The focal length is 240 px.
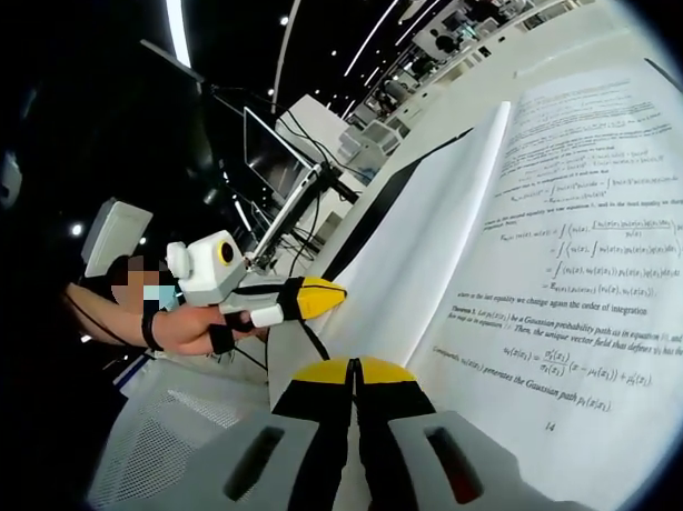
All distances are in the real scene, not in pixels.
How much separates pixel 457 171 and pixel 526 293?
0.160m

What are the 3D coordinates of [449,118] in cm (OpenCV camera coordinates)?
(20.9, -27.1, 36.7)

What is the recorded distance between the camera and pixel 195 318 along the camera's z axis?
0.228 meters

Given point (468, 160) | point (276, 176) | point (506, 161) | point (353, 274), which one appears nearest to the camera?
point (506, 161)

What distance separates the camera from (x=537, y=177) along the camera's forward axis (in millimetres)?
89

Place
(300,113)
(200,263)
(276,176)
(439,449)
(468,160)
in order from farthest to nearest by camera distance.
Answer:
(300,113), (276,176), (200,263), (468,160), (439,449)

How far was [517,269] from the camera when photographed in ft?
0.253

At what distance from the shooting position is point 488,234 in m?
0.105

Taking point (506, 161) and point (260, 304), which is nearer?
point (506, 161)

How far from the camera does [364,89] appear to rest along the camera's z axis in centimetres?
448.2

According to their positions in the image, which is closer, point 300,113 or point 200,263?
point 200,263

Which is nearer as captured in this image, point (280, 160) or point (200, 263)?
point (200, 263)

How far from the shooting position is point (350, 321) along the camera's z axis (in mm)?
190

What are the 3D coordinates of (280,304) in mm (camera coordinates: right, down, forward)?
(-60, 49, 224)

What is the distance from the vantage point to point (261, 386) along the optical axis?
11.23 inches

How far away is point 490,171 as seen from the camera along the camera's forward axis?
0.135m

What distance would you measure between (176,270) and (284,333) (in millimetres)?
208

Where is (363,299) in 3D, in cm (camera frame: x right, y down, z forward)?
(1.8, 3.8, 19.8)

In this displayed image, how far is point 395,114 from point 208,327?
3.251 metres

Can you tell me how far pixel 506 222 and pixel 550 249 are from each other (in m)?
0.035

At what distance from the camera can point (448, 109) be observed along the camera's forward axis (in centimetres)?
42.9

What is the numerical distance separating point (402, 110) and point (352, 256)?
2.928 m

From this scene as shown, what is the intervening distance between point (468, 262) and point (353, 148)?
403.4cm
